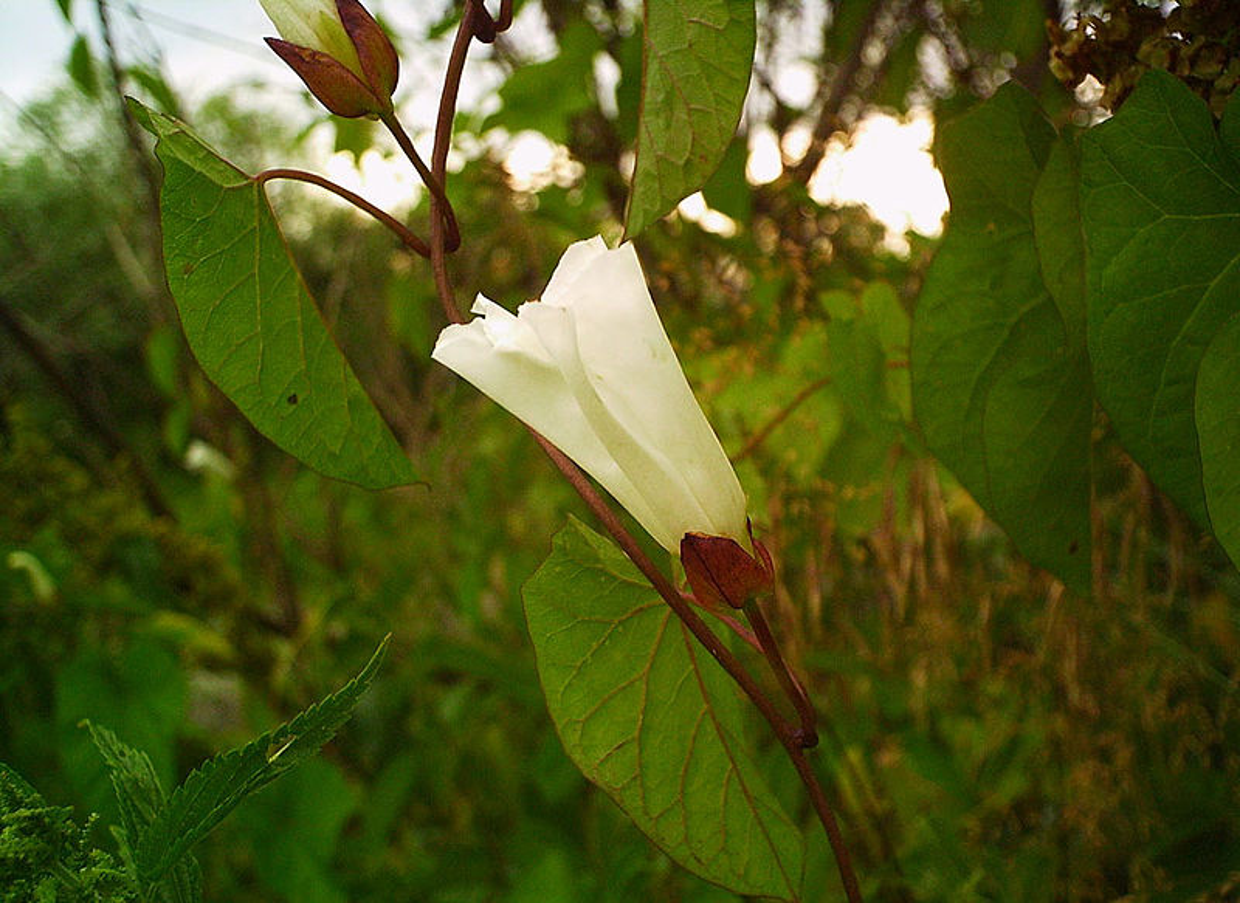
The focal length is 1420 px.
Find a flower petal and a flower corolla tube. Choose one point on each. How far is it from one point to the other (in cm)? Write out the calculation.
Flower petal: at (644, 387), depth ≈ 17.7 cm
Flower corolla tube: at (605, 392), depth ≈ 17.5 cm
Difference in the image plane ≈ 0.5 cm
Depth difference = 17.7 − 17.5 = 0.2 cm
Total distance = √(difference in the image plane² + depth difference²) = √(0.5² + 0.2²) = 0.5 cm
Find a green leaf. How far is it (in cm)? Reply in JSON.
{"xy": [1009, 332], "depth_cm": 22.6}
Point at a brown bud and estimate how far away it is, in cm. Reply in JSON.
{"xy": [330, 81], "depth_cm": 19.8}
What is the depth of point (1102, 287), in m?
0.194
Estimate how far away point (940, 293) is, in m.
0.227
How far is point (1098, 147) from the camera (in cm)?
19.4
